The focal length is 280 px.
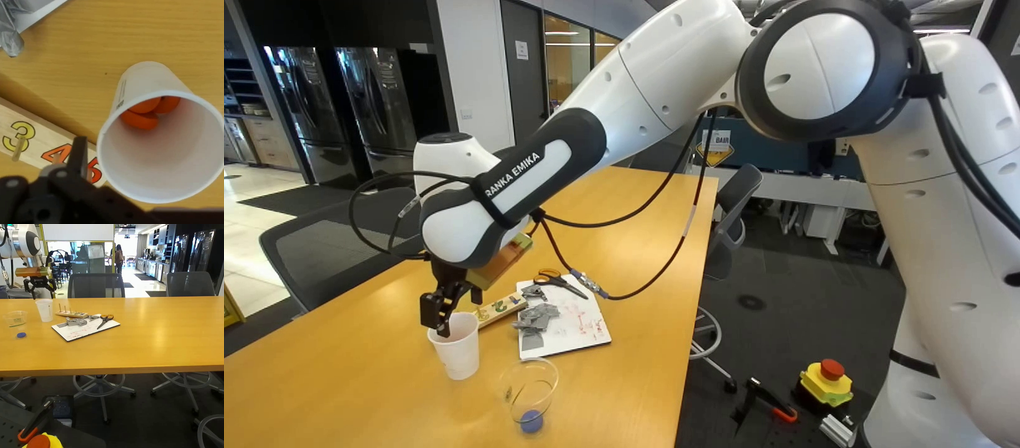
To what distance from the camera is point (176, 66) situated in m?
0.266

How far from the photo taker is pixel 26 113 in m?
0.271

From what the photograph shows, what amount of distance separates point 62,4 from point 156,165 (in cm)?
15.9

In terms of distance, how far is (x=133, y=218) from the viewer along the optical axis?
3.29 inches

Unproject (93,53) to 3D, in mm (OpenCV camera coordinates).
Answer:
(-18, -56, 261)

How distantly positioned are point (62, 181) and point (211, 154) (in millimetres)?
122

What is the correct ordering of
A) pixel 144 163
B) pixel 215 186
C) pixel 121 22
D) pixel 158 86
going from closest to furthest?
pixel 158 86
pixel 144 163
pixel 121 22
pixel 215 186

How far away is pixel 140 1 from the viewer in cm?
23.9

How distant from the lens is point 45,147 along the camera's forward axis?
286mm

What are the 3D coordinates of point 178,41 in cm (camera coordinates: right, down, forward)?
(6.2, -6.5, 25.4)

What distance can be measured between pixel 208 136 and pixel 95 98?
0.123 m

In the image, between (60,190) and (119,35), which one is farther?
(119,35)

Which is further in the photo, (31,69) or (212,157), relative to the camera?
(31,69)

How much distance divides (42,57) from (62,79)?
0.028 meters

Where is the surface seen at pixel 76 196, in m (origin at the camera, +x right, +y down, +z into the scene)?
(-0.013, 0.029, 0.097)

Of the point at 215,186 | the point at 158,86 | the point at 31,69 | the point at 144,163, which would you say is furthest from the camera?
the point at 215,186

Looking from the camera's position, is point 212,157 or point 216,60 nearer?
point 212,157

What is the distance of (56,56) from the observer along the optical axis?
10.35 inches

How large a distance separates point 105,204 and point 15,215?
32mm

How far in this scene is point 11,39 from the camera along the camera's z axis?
0.223 meters

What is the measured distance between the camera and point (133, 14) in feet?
0.800

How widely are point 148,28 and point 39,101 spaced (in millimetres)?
131

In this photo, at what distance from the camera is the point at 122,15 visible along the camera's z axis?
0.802 ft
